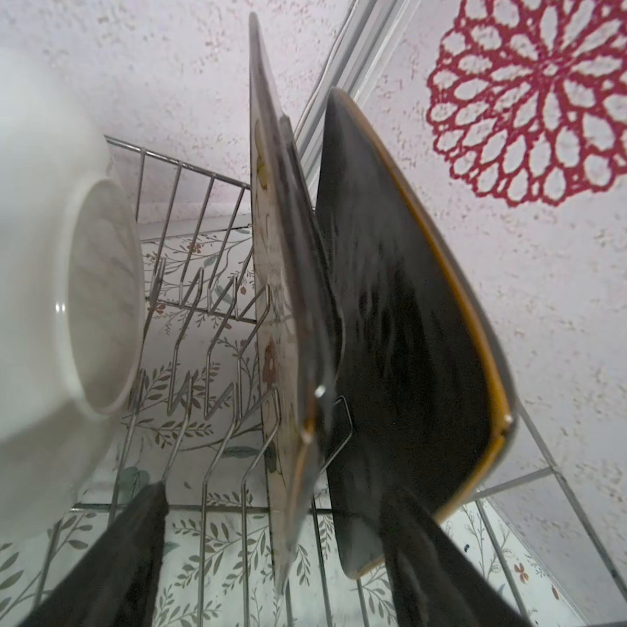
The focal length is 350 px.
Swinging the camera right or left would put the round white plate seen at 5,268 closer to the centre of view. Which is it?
left
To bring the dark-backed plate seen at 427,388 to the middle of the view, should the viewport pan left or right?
right
